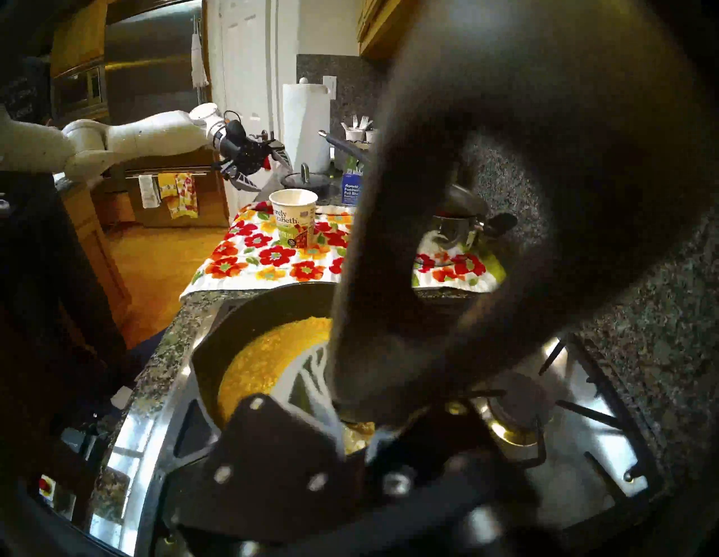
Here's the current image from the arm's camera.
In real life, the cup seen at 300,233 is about 11.8 centimeters long.
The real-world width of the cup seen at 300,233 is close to 7.2 centimeters.
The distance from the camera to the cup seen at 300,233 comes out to 51.5 centimeters.
